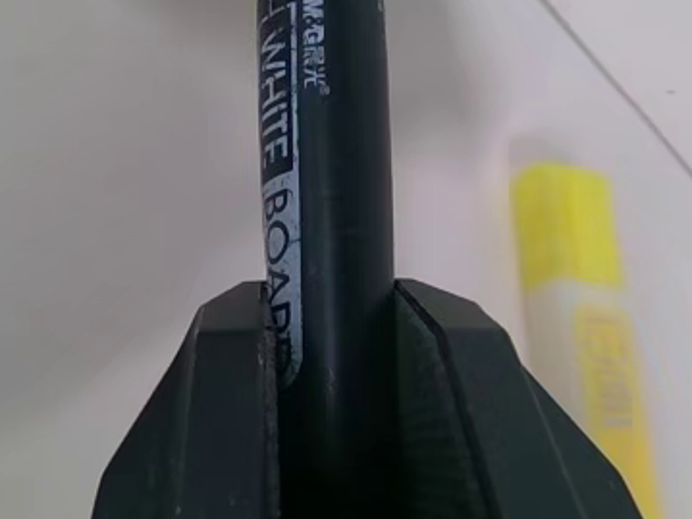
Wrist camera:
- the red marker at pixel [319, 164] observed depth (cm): 9.3
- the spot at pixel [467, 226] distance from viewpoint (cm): 19.8
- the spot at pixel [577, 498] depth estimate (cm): 6.4
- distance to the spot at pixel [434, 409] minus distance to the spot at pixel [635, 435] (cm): -11.4
